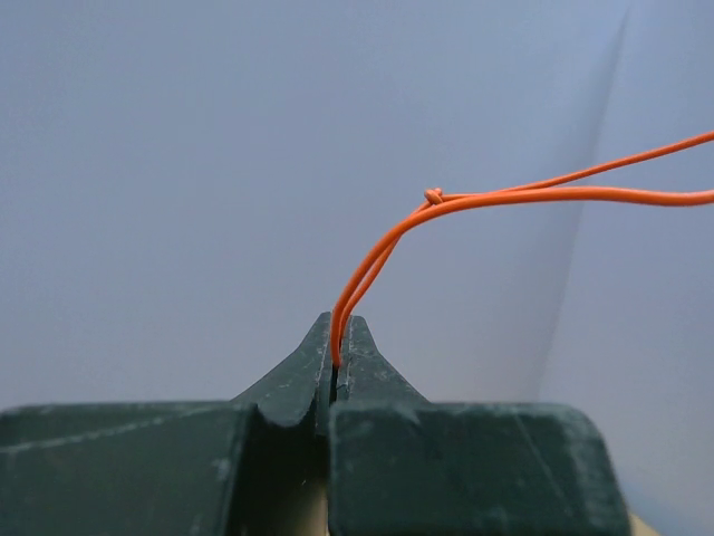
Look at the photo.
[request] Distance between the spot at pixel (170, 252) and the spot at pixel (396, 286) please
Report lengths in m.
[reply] 0.36 meters
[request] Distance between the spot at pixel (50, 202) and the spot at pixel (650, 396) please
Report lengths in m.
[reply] 1.01 meters
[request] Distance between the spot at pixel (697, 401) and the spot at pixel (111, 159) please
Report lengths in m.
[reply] 0.98 meters
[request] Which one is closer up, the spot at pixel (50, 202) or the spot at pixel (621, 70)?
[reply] the spot at pixel (50, 202)
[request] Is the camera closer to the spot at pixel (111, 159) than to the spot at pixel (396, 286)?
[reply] yep
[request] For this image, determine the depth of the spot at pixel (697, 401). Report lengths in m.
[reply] 0.76 meters
